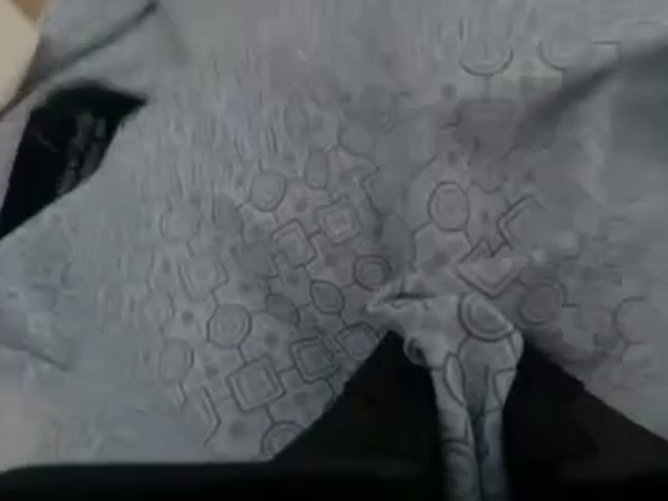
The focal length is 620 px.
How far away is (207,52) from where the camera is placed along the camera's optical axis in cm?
15.2

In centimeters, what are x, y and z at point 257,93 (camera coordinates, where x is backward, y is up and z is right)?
(-14.2, 3.6, -1.7)

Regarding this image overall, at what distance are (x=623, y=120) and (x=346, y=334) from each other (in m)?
0.070

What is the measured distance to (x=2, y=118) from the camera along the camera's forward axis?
18.1 cm

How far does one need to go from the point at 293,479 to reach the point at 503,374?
4.7cm

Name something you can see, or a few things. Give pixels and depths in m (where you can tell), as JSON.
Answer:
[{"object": "shirt", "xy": [247, 221], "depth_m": 0.133}, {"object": "printed cloth", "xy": [435, 319]}]

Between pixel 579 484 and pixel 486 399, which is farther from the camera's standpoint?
pixel 486 399

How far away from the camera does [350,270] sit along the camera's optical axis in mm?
124

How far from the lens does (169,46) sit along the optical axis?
0.163 metres

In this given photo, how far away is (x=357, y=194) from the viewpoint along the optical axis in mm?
124

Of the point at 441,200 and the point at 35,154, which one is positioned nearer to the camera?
the point at 441,200

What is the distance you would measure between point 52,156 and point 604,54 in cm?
14.0

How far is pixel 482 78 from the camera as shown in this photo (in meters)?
0.115

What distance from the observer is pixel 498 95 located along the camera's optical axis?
0.114 m

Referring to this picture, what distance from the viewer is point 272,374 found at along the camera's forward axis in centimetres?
12.8

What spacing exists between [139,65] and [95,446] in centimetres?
9.6

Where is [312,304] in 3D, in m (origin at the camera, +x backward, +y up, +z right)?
(-0.126, -0.011, -0.004)

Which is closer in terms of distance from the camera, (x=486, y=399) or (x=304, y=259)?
(x=486, y=399)
